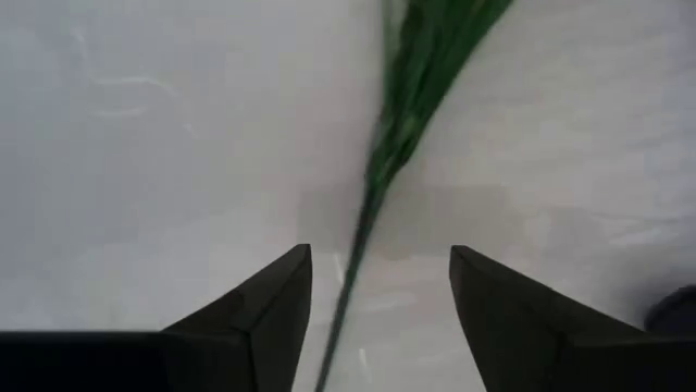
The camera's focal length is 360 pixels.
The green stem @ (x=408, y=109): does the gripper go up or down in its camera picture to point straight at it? up
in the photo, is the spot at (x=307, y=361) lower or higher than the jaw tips lower
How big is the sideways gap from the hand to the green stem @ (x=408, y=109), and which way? right: 0.016 meters
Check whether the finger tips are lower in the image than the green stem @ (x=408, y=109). yes
